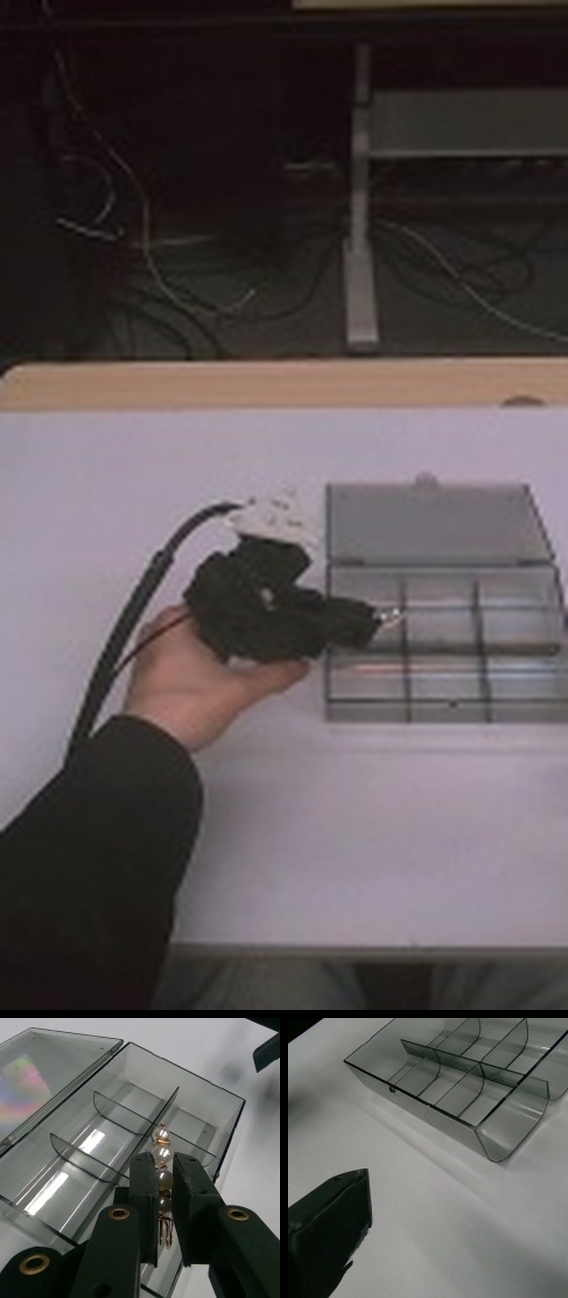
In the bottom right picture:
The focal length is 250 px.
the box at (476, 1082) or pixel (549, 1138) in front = pixel (549, 1138)
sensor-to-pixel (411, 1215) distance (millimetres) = 175
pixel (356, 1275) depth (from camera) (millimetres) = 170
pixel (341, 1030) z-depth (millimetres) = 454
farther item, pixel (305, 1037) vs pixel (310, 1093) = pixel (305, 1037)
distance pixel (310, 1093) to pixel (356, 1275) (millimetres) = 272
